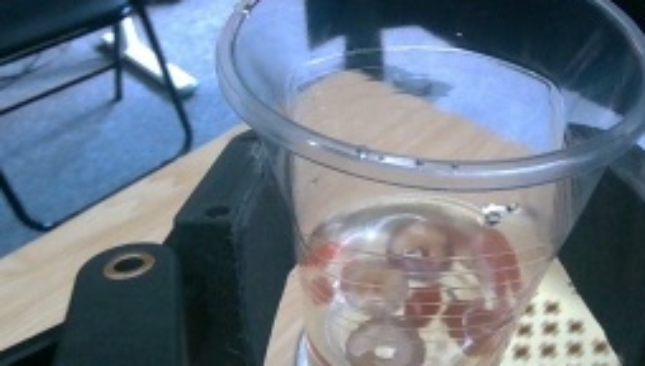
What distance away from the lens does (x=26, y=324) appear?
38.2cm

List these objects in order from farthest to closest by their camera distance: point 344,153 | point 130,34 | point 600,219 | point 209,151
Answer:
point 130,34 → point 209,151 → point 600,219 → point 344,153

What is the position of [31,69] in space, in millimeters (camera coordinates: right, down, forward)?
(-935, -369, 1855)

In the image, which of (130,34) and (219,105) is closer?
(219,105)

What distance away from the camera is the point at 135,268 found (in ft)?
0.24

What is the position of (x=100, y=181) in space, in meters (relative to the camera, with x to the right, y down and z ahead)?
(-0.541, -0.006, 1.414)

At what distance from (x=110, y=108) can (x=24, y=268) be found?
4.356ft

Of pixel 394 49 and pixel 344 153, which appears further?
pixel 394 49

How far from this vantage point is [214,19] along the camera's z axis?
207.3cm

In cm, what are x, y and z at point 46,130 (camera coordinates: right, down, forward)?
(-75.7, -14.7, 159.4)

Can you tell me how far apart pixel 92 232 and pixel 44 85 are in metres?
1.54

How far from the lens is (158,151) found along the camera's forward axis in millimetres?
1489

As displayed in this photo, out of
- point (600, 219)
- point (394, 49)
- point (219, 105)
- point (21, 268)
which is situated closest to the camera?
point (600, 219)

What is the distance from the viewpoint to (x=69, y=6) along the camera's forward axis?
117.4 centimetres

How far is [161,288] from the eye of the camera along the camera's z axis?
0.07 meters

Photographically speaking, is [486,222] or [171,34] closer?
[486,222]

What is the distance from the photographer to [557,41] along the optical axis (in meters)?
0.10

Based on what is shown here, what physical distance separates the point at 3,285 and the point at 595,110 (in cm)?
42.3

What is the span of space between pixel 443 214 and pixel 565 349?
0.19m

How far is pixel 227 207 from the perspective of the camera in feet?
0.25

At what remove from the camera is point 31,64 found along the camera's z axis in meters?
1.88

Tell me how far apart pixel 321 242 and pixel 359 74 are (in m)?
0.06
